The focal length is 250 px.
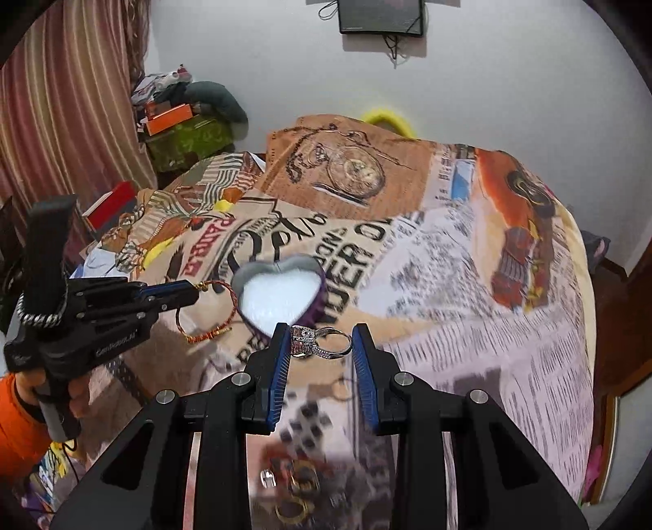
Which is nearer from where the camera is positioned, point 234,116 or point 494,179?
point 494,179

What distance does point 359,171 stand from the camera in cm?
51.3

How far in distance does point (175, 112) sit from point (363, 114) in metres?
1.055

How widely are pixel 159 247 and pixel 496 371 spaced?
55.0 cm

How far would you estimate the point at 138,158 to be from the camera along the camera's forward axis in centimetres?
126.2

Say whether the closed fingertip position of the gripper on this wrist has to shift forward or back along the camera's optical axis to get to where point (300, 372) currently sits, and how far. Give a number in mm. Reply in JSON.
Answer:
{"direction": "forward", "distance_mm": 81}

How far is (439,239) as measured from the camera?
1.011ft

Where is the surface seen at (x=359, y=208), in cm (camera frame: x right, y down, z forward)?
(8.2, -12.0, 48.3)

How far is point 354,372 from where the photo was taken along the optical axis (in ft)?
0.603

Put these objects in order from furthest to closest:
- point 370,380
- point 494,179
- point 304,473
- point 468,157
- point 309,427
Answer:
point 468,157 → point 494,179 → point 309,427 → point 304,473 → point 370,380

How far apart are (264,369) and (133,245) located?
0.803 m

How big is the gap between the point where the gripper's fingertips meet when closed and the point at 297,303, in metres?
0.118

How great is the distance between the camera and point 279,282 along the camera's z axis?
26.4cm

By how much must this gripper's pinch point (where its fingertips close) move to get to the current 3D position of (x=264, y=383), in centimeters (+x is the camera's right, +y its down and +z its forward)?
(-1.9, 0.2, -5.2)

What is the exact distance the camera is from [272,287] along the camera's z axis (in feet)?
0.862

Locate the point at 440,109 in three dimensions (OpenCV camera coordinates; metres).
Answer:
(0.610, -0.797, 0.957)

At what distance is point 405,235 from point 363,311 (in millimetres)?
136

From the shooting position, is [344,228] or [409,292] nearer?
[409,292]

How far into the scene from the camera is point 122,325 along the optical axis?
12.1cm

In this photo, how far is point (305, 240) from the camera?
12.71 inches

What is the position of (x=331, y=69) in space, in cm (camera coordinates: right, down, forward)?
(6.9, -105.1, 101.3)

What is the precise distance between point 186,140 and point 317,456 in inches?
62.79

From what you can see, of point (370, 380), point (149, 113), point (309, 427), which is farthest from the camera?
point (149, 113)

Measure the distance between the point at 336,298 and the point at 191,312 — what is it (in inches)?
6.70

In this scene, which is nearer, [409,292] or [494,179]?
[409,292]

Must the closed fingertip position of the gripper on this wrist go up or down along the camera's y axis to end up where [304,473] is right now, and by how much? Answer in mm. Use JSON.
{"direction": "down", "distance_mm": 101}

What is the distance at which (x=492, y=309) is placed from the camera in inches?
8.68
